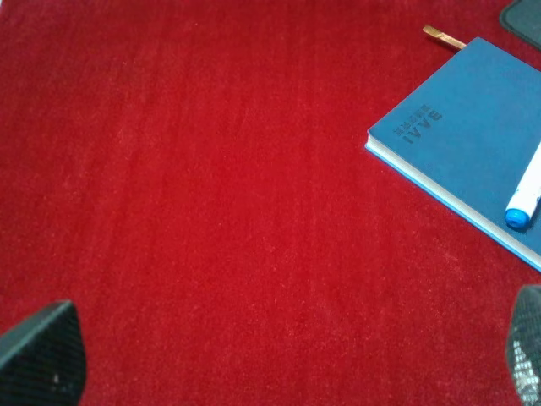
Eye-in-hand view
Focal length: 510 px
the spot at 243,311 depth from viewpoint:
14 in
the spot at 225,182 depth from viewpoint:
16 in
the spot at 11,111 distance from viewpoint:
18 in
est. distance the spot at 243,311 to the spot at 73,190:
7 in
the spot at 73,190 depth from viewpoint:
16 in
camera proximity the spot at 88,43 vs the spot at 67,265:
The spot at 67,265
